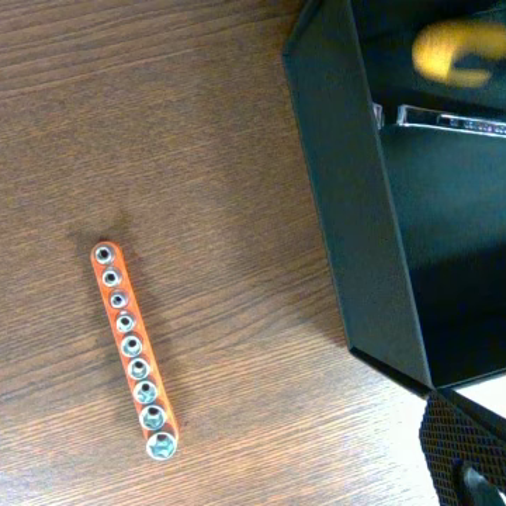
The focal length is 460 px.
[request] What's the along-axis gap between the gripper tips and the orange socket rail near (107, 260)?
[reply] 144 millimetres
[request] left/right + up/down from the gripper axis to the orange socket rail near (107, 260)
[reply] 54 millimetres left, 37 millimetres down
